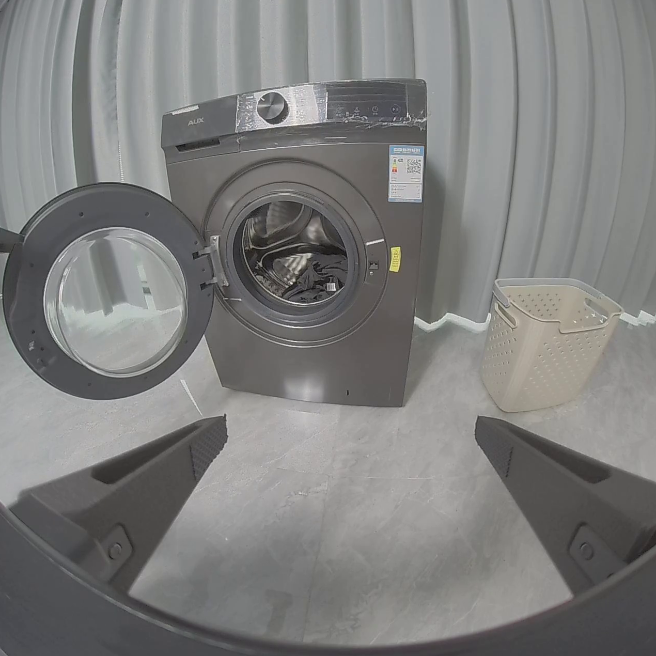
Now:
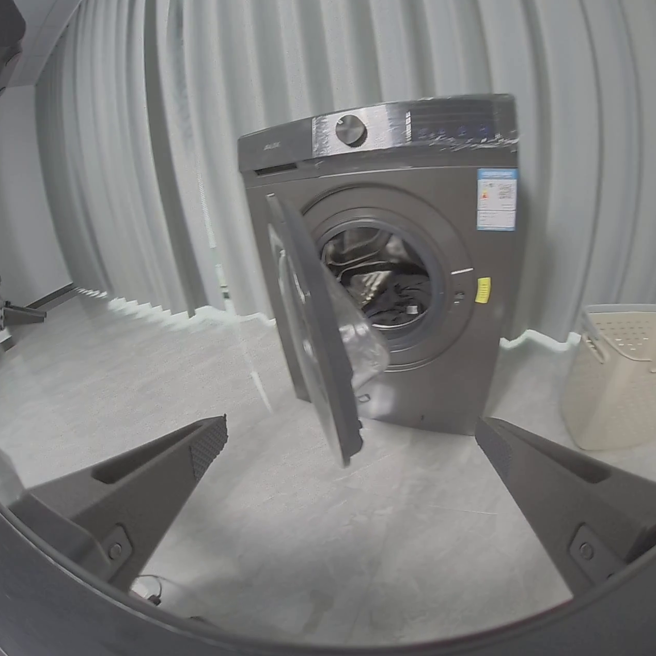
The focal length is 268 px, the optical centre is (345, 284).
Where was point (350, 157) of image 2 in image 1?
[271, 133]
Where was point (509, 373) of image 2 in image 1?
[429, 349]
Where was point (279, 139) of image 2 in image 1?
[203, 115]
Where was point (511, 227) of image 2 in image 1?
[418, 199]
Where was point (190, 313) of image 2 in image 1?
[106, 311]
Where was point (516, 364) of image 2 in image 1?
[436, 341]
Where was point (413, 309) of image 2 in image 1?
[332, 286]
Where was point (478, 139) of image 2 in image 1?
[390, 118]
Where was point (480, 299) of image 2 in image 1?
[392, 268]
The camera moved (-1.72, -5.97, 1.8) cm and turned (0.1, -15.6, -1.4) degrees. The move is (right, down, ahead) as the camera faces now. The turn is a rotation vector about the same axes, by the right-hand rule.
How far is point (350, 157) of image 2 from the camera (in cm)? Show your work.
In image 1: (271, 133)
Lens distortion: too large to triangulate
Depth by eye ≈ 48.8 cm
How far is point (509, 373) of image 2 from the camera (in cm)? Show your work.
In image 1: (429, 349)
Lens distortion: too large to triangulate
Depth by eye ≈ 89.0 cm
